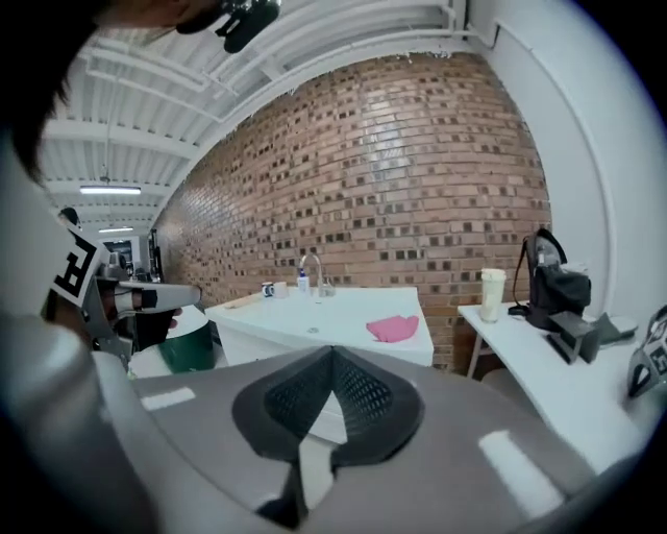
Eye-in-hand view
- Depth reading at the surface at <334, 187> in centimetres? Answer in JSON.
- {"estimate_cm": 85.7}
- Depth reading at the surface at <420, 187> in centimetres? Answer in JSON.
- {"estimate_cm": 68.7}
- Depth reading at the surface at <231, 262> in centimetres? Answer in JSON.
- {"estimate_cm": 131.8}
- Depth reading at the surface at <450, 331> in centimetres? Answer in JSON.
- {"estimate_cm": 71.3}
